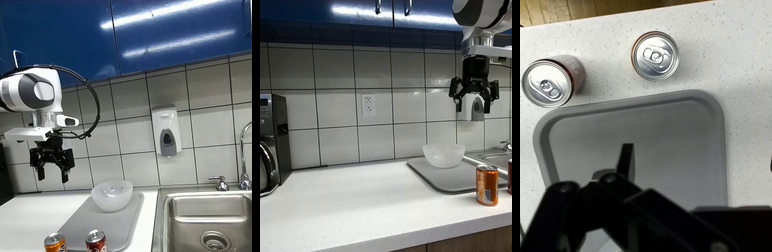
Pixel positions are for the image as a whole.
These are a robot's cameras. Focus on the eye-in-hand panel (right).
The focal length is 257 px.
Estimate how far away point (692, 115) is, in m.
0.428
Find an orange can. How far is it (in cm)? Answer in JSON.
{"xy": [655, 56], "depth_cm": 29.1}
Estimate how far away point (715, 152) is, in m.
0.454
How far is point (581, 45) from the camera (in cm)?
37.9
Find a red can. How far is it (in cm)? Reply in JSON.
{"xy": [550, 83], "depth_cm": 29.2}
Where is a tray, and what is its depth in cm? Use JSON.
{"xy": [643, 140], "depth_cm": 43.3}
